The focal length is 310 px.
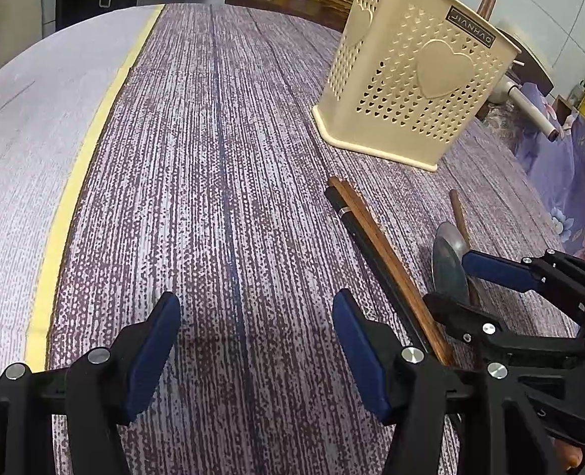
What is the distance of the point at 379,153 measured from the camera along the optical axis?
10.14 inches

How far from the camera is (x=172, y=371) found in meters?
0.11

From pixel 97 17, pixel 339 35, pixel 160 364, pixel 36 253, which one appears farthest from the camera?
pixel 339 35

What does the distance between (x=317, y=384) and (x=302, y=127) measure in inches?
7.88

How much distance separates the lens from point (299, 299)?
151 millimetres

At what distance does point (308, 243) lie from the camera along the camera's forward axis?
17.5cm

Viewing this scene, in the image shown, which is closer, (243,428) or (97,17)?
(243,428)

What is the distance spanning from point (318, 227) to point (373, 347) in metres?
0.10

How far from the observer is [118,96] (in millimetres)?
200

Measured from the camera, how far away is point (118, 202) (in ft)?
0.48

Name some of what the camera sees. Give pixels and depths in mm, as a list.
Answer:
- chopsticks (382, 251): 181 mm
- round table (181, 160): 181 mm

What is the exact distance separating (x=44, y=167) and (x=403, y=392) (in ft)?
0.69

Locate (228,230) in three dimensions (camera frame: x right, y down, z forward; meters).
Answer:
(-0.034, -0.004, 0.161)

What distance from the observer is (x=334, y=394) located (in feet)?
0.41

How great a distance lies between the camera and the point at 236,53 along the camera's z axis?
314 millimetres

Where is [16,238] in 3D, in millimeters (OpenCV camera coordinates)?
(-139, 3, 110)

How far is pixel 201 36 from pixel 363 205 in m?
0.31
